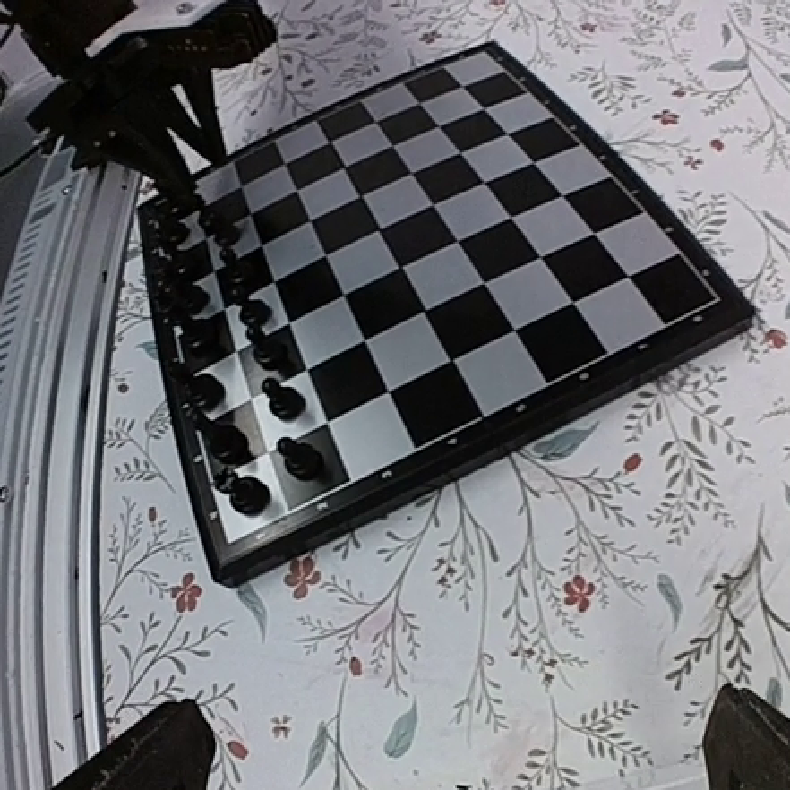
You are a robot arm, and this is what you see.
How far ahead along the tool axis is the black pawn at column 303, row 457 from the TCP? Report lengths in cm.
16.9 cm
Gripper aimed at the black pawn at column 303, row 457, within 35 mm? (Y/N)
N
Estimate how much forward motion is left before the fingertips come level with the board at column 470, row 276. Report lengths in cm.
23.6 cm
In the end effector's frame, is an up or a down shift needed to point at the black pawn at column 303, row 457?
down
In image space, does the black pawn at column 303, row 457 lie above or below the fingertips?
above
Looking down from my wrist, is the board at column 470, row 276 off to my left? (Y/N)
N
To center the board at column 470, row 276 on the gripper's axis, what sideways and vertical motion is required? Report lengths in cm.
right by 1.1 cm, then up by 2.8 cm
